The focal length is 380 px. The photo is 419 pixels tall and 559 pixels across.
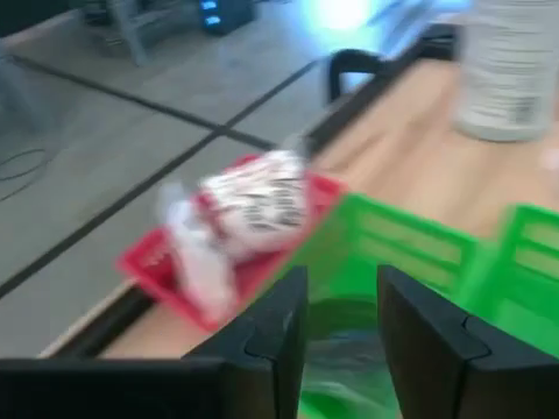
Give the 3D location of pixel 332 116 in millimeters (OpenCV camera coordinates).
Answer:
(65, -113, 457)

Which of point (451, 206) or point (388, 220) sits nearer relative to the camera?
point (388, 220)

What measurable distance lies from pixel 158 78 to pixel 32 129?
0.92 m

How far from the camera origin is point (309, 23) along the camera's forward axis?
3206mm

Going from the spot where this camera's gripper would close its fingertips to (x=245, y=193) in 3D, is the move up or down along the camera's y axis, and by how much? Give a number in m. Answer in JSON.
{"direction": "up", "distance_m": 0.033}

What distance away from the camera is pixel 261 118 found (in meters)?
2.22

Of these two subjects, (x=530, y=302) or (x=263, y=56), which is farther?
(x=263, y=56)

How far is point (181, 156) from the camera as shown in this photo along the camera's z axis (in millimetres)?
2092

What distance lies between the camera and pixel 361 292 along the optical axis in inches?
11.36

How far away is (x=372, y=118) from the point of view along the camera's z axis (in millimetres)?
469

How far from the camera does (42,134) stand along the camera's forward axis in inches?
103.20

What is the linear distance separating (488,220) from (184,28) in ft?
12.97

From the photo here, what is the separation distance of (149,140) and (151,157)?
199mm

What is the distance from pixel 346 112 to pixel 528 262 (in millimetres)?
279

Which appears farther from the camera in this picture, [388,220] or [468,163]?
[468,163]

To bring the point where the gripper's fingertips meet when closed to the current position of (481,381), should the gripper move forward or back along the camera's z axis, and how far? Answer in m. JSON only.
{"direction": "back", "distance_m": 0.056}

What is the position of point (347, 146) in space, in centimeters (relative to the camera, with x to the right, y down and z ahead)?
(8.0, -7.4, 43.6)

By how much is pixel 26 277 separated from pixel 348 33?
2.60 m

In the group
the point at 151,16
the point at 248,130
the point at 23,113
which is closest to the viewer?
the point at 248,130

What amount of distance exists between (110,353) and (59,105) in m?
3.12

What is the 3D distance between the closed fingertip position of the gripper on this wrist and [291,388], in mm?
42

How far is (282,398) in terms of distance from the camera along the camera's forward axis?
0.206 ft

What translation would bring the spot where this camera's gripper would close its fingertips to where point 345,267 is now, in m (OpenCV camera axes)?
(0.035, 0.028, 0.201)

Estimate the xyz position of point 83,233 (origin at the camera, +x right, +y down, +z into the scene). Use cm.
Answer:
(-89.7, 11.0, 181.3)

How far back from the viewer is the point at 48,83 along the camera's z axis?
10.691ft

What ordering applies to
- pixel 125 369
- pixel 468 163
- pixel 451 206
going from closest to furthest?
pixel 125 369 → pixel 451 206 → pixel 468 163

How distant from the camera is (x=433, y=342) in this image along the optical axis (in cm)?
6.6
